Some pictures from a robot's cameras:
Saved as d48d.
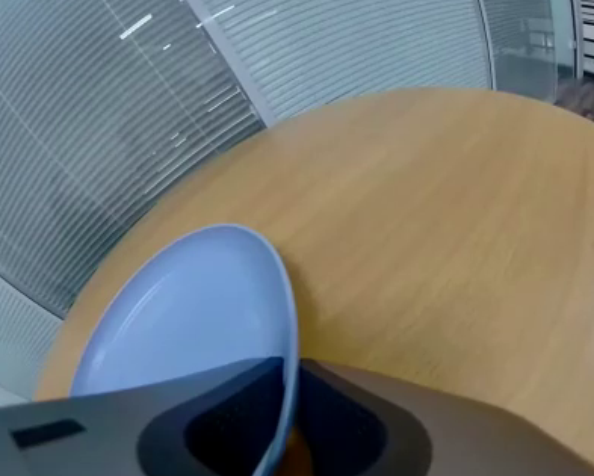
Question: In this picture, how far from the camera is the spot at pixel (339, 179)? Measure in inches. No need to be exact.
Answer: 8 inches

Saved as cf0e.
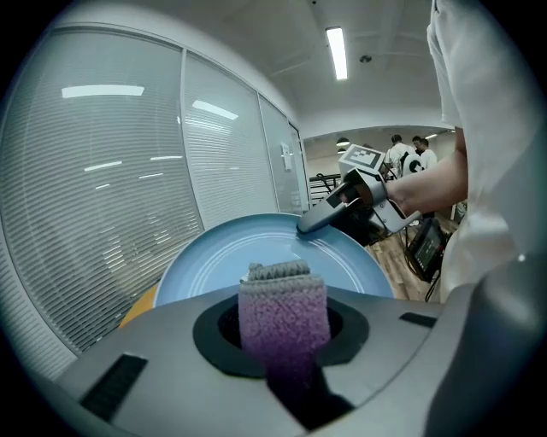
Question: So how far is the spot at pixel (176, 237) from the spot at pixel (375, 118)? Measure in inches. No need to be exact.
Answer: 168 inches

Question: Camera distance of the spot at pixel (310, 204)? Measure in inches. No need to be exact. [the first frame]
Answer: 8 inches

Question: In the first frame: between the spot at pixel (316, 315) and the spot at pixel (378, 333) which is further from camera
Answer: the spot at pixel (316, 315)

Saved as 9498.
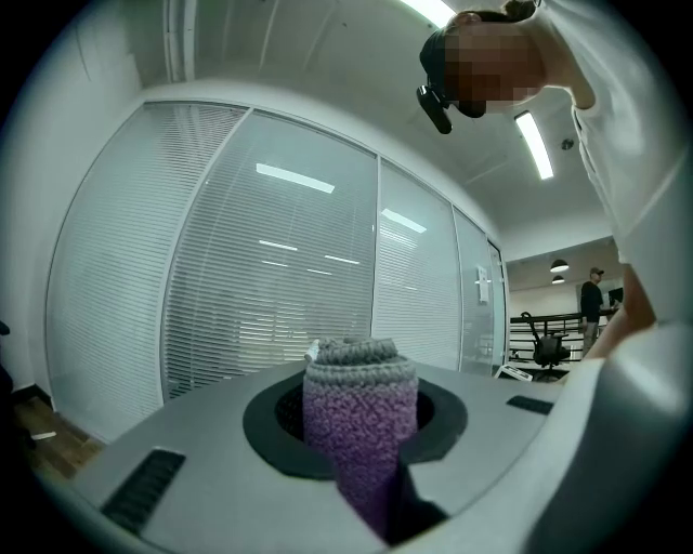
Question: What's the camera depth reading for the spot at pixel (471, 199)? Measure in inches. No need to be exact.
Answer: 84 inches

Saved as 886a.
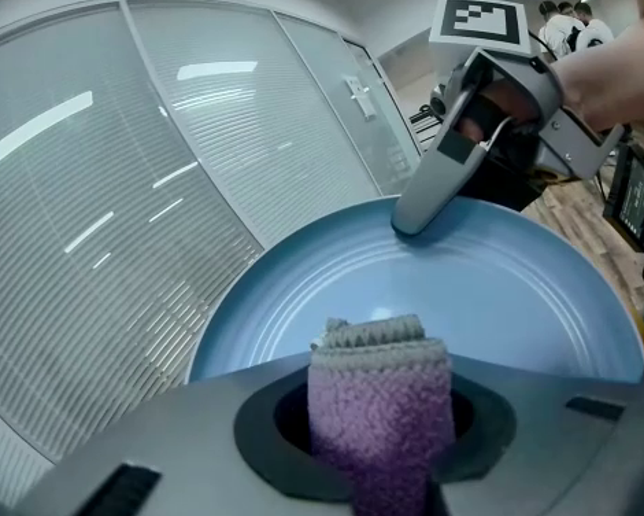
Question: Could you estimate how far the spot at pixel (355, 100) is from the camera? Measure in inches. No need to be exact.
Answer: 63 inches

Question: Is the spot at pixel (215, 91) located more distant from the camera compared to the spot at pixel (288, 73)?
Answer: no

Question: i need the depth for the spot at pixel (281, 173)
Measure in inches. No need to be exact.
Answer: 38 inches

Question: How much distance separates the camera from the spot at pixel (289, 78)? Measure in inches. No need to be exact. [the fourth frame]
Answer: 42 inches

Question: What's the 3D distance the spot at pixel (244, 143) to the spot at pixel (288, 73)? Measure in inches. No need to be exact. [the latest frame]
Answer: 28 inches

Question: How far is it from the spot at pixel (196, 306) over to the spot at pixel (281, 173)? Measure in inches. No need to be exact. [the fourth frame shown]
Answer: 27 inches

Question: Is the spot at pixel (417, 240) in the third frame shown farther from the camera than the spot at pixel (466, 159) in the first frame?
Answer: yes

